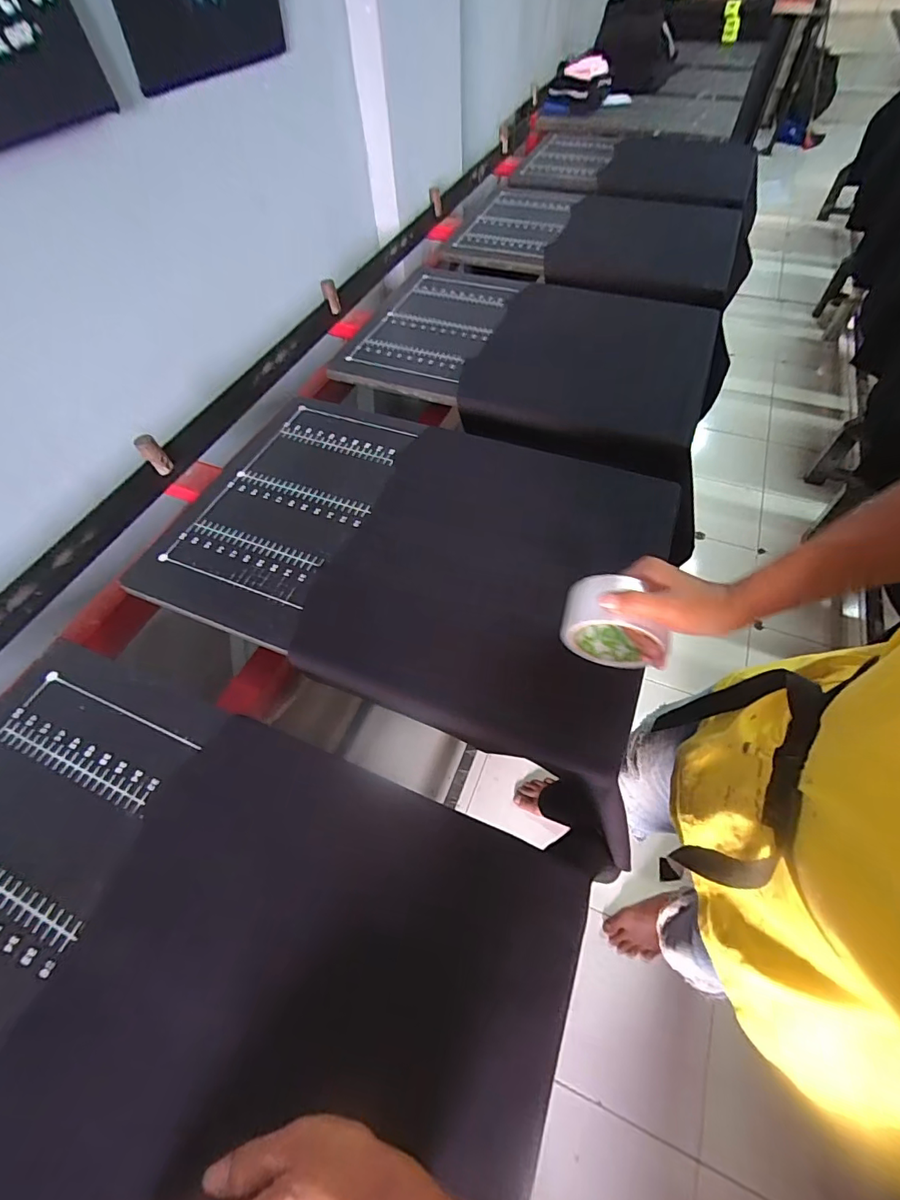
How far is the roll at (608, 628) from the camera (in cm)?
45.3
